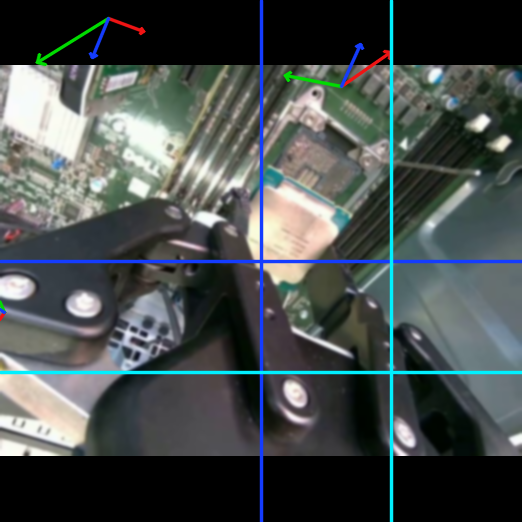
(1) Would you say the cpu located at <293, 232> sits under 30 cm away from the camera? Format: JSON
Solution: {"answer": true}
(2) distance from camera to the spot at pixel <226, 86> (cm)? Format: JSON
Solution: {"answer_cm": 19.0}
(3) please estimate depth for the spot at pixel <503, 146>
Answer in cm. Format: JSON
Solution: {"answer_cm": 18.9}
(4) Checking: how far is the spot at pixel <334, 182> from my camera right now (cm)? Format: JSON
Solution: {"answer_cm": 22.1}
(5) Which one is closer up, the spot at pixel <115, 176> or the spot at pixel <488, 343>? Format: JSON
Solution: {"answer": "spot at pixel <488, 343>"}
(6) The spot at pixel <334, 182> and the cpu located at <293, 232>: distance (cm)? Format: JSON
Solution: {"answer_cm": 8.8}
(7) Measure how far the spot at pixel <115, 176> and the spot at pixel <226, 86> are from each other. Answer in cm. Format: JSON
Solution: {"answer_cm": 9.8}
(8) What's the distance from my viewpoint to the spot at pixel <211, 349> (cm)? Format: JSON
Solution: {"answer_cm": 7.2}
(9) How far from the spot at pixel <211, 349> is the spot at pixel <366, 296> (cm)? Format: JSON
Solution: {"answer_cm": 7.8}
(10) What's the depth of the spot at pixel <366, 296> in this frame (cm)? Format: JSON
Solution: {"answer_cm": 12.8}
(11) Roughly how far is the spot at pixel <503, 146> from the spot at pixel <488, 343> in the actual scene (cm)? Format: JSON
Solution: {"answer_cm": 11.7}
